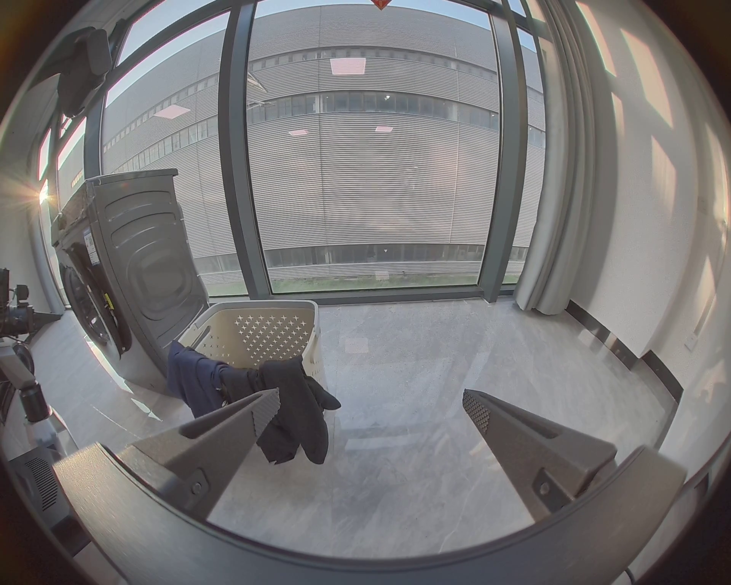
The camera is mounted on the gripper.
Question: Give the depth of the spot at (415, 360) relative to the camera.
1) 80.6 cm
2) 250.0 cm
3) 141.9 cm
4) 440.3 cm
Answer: 1) 80.6 cm

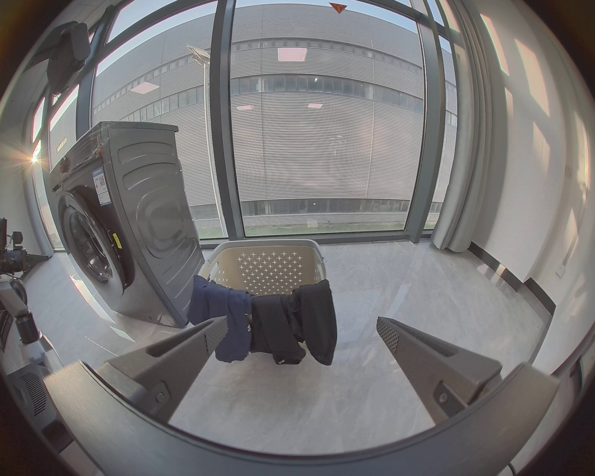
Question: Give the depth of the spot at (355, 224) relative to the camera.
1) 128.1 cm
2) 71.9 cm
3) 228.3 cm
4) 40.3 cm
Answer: 1) 128.1 cm

